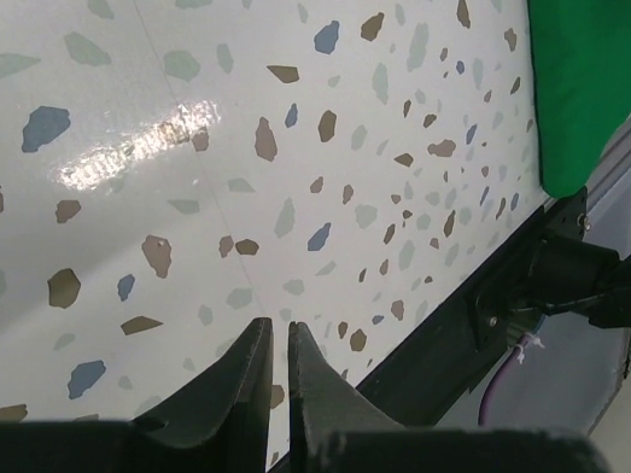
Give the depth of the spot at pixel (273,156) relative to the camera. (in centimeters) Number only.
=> 22.8
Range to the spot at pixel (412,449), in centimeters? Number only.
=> 3.2
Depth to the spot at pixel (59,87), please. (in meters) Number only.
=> 0.160
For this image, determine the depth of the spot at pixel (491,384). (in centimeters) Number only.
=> 47.0
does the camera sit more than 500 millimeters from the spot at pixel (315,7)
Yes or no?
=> no
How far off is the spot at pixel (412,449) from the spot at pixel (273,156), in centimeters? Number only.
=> 20.5
